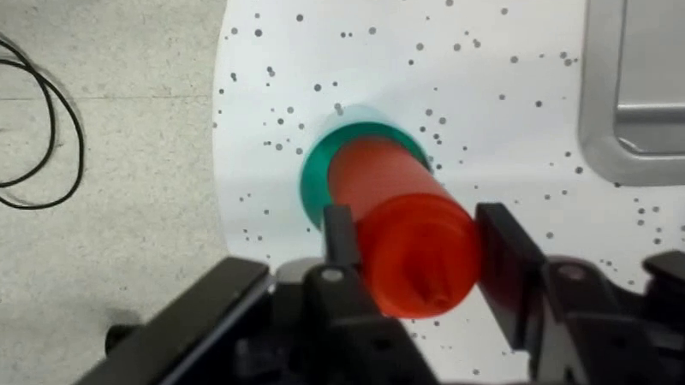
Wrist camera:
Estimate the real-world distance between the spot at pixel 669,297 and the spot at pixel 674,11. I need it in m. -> About 0.257 meters
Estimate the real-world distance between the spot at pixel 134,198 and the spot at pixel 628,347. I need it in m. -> About 0.866 meters
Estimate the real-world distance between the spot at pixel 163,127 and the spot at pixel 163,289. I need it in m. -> About 0.247 meters
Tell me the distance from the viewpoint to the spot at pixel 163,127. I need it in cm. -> About 86.0 centimeters
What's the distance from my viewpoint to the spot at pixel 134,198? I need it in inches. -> About 35.1 inches
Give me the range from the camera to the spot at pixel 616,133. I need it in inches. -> About 11.1 inches
